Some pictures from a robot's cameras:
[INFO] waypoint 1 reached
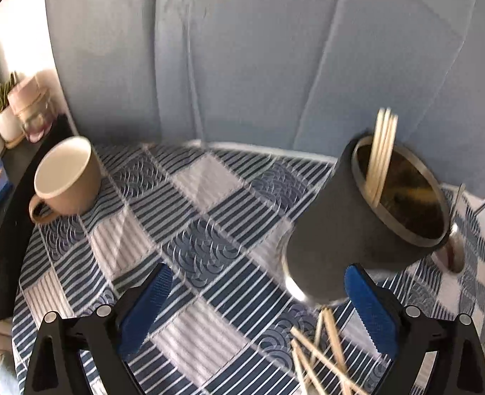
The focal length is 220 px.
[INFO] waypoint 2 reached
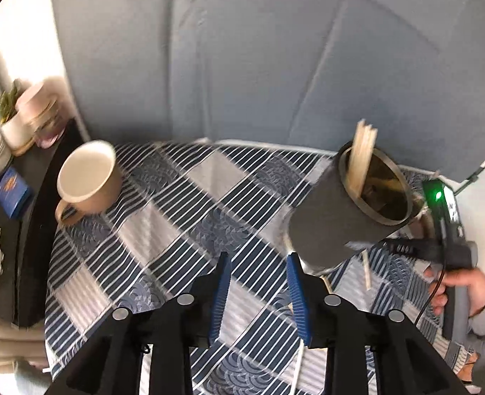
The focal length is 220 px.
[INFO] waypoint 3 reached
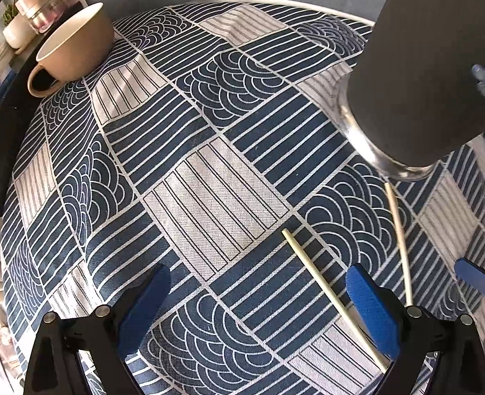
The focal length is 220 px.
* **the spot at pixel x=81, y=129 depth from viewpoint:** 165 mm
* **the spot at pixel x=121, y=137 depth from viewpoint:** 158 mm
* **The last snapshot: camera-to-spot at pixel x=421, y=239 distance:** 131 mm
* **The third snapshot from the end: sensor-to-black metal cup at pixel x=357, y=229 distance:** 123 mm
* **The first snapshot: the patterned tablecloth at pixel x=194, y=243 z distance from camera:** 252 mm
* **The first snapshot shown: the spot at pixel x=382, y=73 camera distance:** 213 mm
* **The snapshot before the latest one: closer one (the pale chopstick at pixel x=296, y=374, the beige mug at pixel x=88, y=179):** the pale chopstick
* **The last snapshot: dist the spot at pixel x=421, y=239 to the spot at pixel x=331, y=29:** 246 mm
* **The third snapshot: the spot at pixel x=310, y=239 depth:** 136 mm
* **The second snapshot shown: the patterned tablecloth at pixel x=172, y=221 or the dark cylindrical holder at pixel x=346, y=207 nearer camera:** the dark cylindrical holder
